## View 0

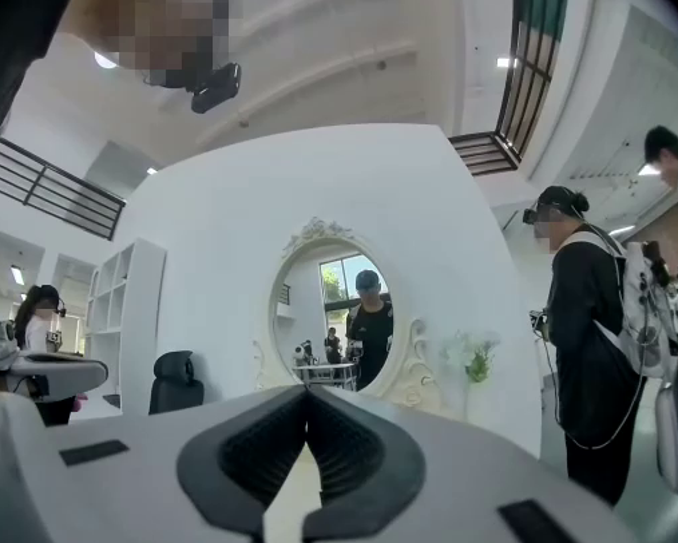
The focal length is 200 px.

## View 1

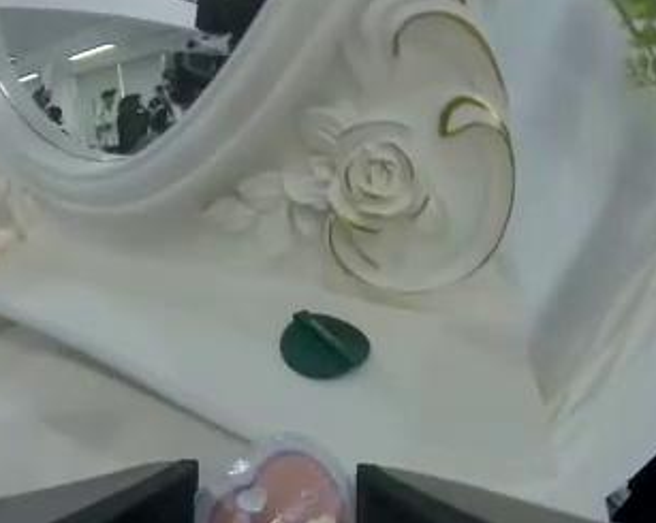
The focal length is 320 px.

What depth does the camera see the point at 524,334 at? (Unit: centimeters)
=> 22.4cm, roughly.
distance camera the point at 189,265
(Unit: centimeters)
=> Its depth is about 27.8cm.
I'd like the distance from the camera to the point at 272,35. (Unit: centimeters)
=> I'd estimate 18.0cm.
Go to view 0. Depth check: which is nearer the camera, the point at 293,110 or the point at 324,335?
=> The closer one is the point at 324,335.
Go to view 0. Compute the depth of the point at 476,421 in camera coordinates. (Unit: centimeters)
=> It's 43.2cm away.
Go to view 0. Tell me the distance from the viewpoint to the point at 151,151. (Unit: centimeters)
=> 327.3cm, roughly.
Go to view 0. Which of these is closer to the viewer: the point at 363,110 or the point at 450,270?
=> Closer: the point at 450,270
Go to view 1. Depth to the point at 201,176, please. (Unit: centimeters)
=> Roughly 22.7cm from the viewpoint.
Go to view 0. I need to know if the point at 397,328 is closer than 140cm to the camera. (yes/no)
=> Yes
